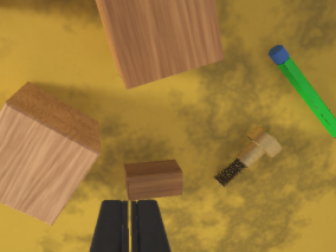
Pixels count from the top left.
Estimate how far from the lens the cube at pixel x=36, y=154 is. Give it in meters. 0.137 m
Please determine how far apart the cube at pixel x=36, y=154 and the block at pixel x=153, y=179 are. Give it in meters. 0.083 m
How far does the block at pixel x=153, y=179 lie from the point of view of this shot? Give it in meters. 0.194 m
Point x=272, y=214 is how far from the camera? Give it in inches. 10.1 in
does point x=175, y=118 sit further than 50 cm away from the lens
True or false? false
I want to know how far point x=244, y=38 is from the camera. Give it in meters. 0.199 m
